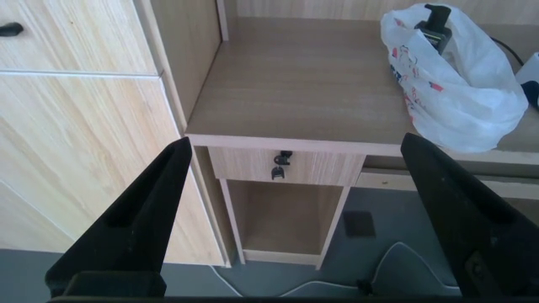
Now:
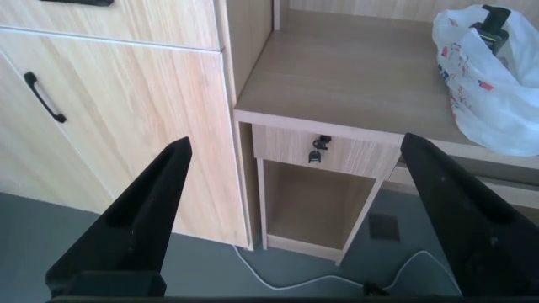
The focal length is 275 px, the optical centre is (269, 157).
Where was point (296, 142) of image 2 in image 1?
[256, 160]
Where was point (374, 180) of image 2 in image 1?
[341, 187]
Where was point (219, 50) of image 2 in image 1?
[157, 75]
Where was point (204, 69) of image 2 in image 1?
[144, 95]
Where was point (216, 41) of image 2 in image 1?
[152, 65]
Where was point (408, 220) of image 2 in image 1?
[381, 213]
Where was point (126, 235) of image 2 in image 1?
on the gripper
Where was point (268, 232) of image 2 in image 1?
[243, 248]
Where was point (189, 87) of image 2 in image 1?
[132, 116]
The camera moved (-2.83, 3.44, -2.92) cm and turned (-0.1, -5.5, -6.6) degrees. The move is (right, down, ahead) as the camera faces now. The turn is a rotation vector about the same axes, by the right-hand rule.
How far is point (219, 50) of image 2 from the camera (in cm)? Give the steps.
In image 1: (157, 75)
Lens distortion: small
Corrected for the turn = (157, 75) rotated by (0.1, 5.5, 6.6) degrees = (196, 67)
Shift in x = 196 - 219 = -23 px
Pixels from centre = 196 - 269 = -73 px
Depth = (focal length * move right - pixels from centre * move ahead) / shift = (275 * (-2.83) - (-73) * (-2.92)) / (-23) = (-778.25 - 213.16) / (-23) = -991.41 / (-23) = 43.1 cm
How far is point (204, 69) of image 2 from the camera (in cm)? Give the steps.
In image 1: (144, 95)
Lens distortion: small
Corrected for the turn = (144, 95) rotated by (0.1, 5.5, 6.6) degrees = (182, 85)
Shift in x = 182 - 204 = -22 px
Pixels from centre = 182 - 269 = -87 px
Depth = (focal length * move right - pixels from centre * move ahead) / shift = (275 * (-2.83) - (-87) * (-2.92)) / (-22) = (-778.25 - 254.04) / (-22) = -1032.29 / (-22) = 46.9 cm
